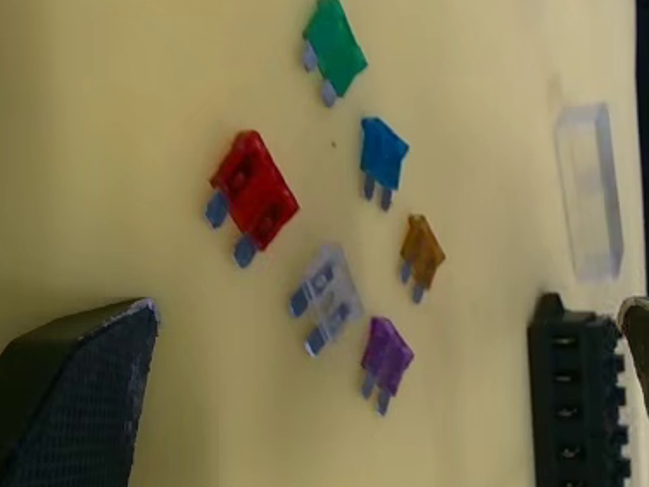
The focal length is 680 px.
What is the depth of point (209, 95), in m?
0.115
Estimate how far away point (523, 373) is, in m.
0.277
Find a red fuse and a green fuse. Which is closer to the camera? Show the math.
Red fuse: at (254, 196), depth ~ 12.0 cm
Green fuse: at (332, 49), depth ~ 14.6 cm
Comparison: 12.0 < 14.6
Closer: red fuse
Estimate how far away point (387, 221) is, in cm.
17.2
